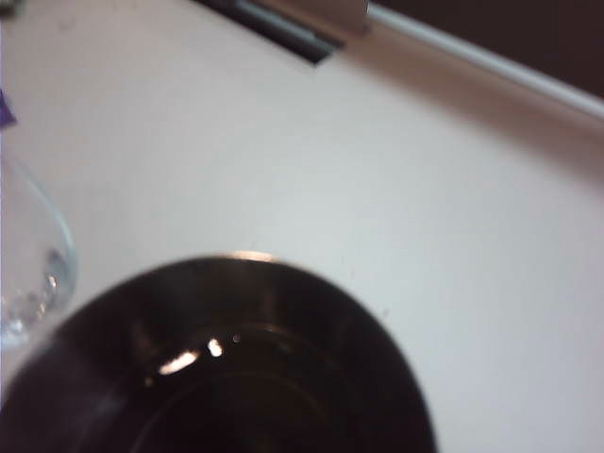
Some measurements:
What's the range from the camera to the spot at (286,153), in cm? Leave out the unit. 43.2
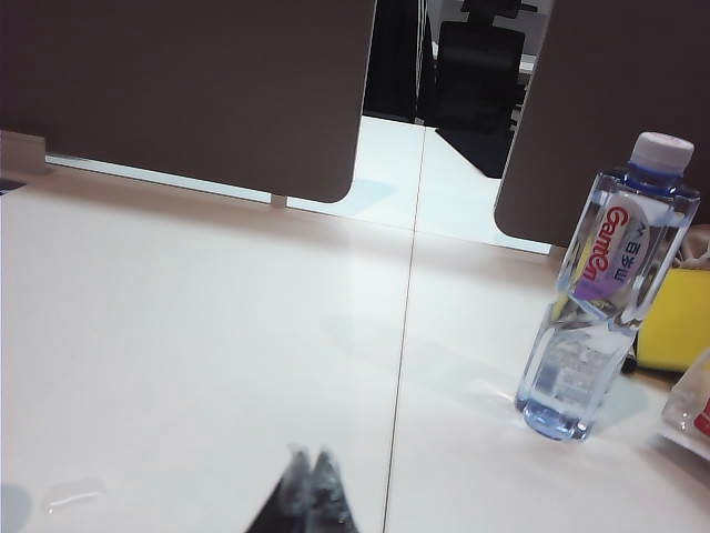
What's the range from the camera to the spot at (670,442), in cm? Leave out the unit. 41.1
